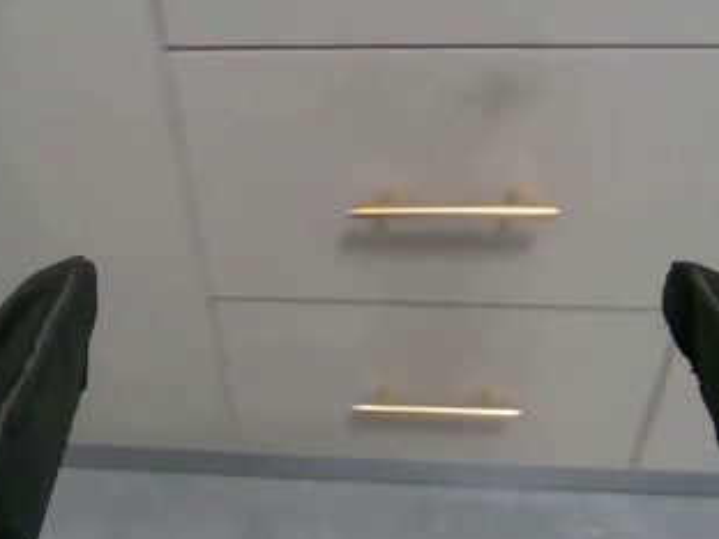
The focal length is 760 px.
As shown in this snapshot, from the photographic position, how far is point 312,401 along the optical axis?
79.3 cm

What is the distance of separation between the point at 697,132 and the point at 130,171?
1.442 ft

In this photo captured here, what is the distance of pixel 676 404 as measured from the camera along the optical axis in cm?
77.9

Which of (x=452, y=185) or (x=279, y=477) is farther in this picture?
(x=279, y=477)

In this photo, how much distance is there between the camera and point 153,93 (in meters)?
0.564

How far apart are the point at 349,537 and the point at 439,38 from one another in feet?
1.714

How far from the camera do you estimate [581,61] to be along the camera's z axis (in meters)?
0.538

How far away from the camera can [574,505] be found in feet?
2.716

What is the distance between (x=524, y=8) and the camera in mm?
515

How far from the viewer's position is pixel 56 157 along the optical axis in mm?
604

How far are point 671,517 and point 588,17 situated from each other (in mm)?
562

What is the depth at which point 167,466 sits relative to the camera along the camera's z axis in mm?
868

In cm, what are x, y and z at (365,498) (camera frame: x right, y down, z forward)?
(0.5, 25.6, 83.2)

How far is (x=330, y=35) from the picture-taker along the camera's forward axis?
0.531m

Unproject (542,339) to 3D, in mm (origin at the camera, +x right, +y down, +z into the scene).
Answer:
(173, 67, 721)

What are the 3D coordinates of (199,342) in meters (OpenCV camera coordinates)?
(-0.160, 0.072, 0.741)

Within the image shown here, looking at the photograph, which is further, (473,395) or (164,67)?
(473,395)

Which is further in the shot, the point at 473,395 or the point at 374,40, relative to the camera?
the point at 473,395

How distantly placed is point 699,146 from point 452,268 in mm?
215

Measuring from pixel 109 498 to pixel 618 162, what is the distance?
2.102 ft

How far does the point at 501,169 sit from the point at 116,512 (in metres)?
0.565
